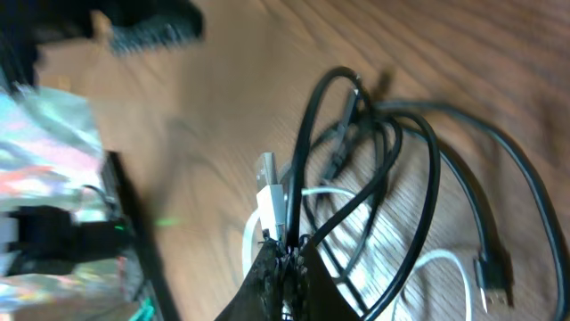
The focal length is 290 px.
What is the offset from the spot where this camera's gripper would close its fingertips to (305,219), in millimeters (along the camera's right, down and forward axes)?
(21, 21, 171)

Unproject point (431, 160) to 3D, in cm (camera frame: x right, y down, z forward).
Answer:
(10.1, 0.1, 19.5)

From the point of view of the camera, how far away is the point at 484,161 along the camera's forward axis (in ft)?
0.590

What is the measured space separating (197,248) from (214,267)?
4.2 cm

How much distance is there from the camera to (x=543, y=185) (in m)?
0.160

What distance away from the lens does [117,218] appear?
0.486 metres

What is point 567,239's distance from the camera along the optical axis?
15.3cm

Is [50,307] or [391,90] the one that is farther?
[50,307]

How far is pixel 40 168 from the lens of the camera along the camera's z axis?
0.918m

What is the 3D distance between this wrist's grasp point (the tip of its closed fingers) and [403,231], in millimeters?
145

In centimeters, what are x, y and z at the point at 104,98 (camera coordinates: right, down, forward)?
(-42.5, -14.5, 68.6)

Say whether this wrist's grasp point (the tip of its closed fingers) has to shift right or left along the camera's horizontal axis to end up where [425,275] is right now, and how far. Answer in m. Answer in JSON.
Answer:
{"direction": "right", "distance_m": 0.098}

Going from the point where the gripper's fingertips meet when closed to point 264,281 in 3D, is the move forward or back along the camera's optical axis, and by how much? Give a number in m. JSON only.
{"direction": "back", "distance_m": 0.025}

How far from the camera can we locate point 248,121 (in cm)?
33.3

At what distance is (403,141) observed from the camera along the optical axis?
0.702ft

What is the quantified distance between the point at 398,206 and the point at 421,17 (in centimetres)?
14.1

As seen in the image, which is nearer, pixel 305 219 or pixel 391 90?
pixel 391 90

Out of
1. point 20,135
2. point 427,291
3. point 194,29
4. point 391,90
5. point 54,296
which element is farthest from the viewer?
point 54,296

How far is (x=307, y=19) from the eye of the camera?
28.6 cm

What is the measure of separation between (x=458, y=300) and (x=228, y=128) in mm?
280

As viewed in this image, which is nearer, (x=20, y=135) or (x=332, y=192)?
(x=332, y=192)

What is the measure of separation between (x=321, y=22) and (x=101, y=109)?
2.057 ft

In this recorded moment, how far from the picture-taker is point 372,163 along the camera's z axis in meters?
0.228

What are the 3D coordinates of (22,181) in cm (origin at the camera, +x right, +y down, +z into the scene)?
(-82.8, 7.1, 91.2)

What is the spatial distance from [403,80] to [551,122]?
0.092 m

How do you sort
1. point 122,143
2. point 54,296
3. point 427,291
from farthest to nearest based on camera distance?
point 54,296
point 122,143
point 427,291

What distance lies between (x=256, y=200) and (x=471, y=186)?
0.199 m
